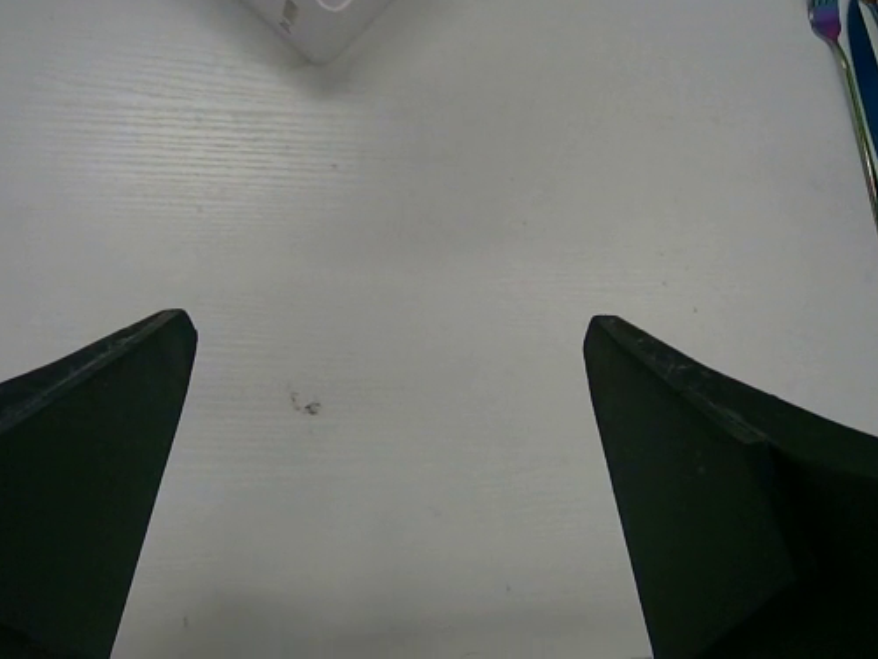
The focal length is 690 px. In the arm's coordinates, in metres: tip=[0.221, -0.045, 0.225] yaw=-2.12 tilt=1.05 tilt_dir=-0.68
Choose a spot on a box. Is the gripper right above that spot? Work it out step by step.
Box: at (316, 11)
Spot straight below the gripper: (311, 343)
Error right in the image ≈ -0.007 m
Error up in the image ≈ 0.150 m
Image right, in the arm's axes = (cos(yaw), sin(yaw)) = (cos(-2.12), sin(-2.12)) = (-0.522, -0.853)
Image up, in the arm's axes = (-sin(yaw), cos(yaw)) = (0.853, -0.522)
Move = error right × image right + error up × image up = -0.007 × (-0.522, -0.853) + 0.150 × (0.853, -0.522) = (0.132, -0.072) m
Target = tip + move = (0.221, -0.045) + (0.132, -0.072) = (0.353, -0.117) m
Distance to move = √(0.132² + (-0.072)²) = 0.150 m
Lined up (within 0.02 m)? 0.150 ≥ 0.02, so no
